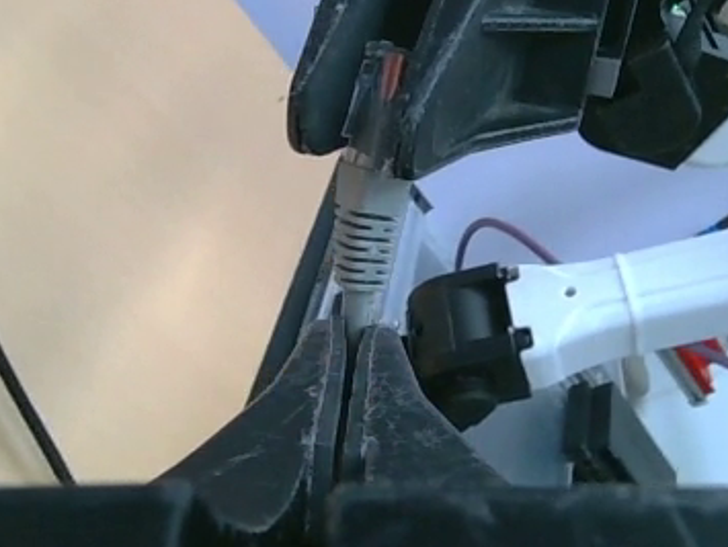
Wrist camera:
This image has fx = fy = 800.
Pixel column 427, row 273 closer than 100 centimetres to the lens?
Yep

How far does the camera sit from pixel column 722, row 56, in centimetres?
28.8 centimetres

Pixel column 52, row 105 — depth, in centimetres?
46.1 centimetres

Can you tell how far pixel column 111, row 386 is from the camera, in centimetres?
41.6 centimetres

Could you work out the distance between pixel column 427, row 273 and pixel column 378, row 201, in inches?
25.1 inches

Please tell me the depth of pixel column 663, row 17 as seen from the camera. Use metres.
0.270 metres

